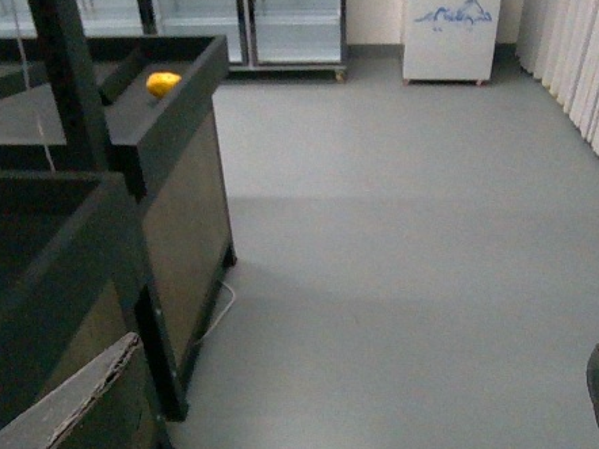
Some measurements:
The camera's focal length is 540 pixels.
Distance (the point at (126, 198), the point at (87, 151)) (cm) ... 13.2
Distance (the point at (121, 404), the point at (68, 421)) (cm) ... 1.4
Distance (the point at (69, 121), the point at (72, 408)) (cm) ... 85.5
